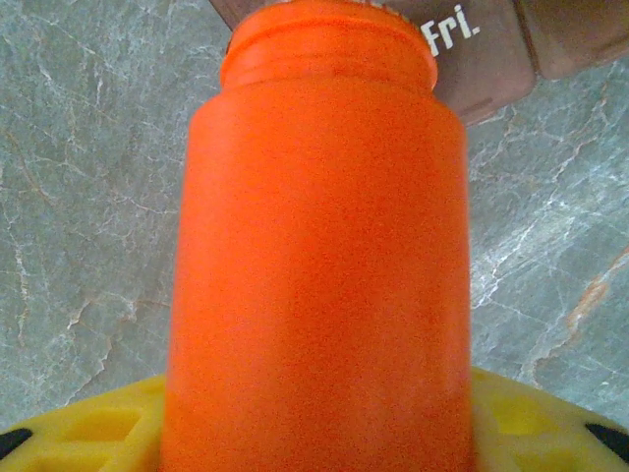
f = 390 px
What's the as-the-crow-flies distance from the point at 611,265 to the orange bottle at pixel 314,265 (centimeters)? The distance is about 11.4 centimeters.
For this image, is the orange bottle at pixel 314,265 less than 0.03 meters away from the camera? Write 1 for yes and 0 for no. 0
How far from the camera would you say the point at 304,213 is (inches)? 2.2 inches from the camera.
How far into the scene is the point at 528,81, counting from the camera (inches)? About 3.3 inches from the camera.
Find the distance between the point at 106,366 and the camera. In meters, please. That's 0.185 meters.
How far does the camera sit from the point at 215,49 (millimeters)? The point at 215,49 sits about 116 millimeters away.
